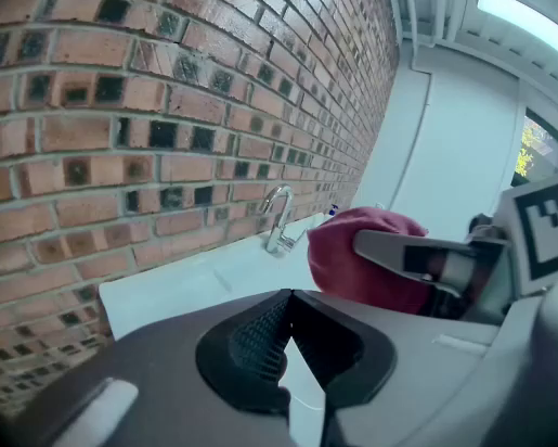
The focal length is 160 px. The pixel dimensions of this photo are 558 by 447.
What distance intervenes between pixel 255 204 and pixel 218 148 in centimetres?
21.6

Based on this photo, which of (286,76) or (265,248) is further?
(265,248)

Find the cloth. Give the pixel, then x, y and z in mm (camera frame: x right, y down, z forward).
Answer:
[355, 259], at (72, 35, 143)

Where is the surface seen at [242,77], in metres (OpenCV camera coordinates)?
(-0.079, -0.295, 0.260)

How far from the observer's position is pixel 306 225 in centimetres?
80.7

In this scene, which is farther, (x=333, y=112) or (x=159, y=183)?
(x=333, y=112)

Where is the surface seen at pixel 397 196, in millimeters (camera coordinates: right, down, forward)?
(1108, -242, 1314)

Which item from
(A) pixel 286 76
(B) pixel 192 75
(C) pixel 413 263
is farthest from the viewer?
(A) pixel 286 76

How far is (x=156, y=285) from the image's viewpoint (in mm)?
307

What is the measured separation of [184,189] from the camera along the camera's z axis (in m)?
0.307

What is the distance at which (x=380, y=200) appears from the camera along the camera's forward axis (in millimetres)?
1410

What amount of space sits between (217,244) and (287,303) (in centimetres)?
39.8

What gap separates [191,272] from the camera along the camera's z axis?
37.2 centimetres

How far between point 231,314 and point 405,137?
178.7 cm

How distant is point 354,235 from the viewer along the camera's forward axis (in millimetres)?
147

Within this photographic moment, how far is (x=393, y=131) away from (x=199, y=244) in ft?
5.681

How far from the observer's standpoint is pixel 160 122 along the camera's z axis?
21.0 cm

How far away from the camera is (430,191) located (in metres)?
1.127
